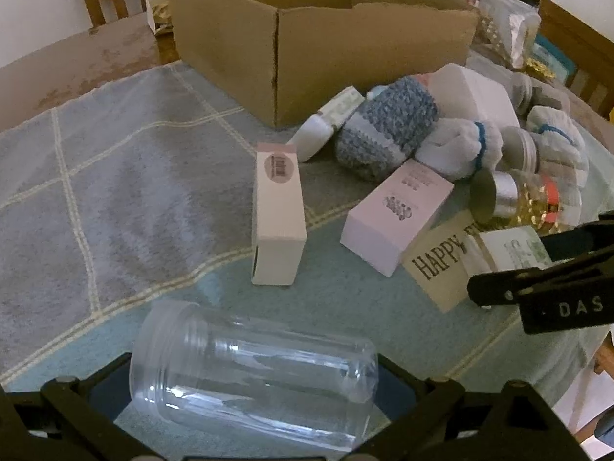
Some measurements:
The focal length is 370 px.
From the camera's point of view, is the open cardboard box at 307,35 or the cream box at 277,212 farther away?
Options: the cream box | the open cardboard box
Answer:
the open cardboard box
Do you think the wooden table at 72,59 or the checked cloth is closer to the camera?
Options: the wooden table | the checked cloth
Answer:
the checked cloth
